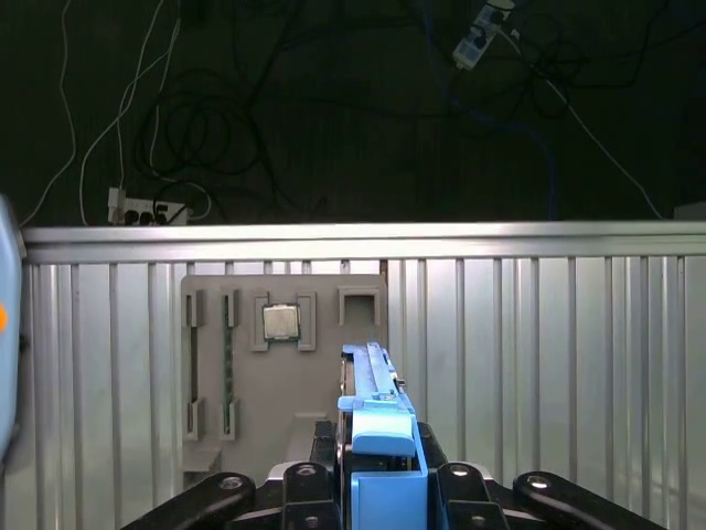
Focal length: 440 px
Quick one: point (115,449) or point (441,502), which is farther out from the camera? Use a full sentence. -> Of point (441,502) and point (115,449), the camera is farther from point (115,449).
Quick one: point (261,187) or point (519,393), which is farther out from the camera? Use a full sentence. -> Of point (519,393) and point (261,187), the camera is farther from point (261,187).
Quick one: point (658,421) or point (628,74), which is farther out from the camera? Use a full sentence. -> Of point (628,74) and point (658,421), the camera is farther from point (628,74).
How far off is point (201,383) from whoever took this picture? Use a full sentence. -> Looking through the camera, point (201,383) is about 43.5 centimetres away.
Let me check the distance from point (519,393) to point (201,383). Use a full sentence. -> The distance separating point (519,393) and point (201,383) is roughly 32.6 centimetres.
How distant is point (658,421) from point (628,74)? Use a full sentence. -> As the crow flies, point (628,74) to point (658,421) is 122.8 centimetres.
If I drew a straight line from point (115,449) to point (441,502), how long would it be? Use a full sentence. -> In the real scene, point (115,449) and point (441,502) are separated by 45.3 centimetres, point to point.
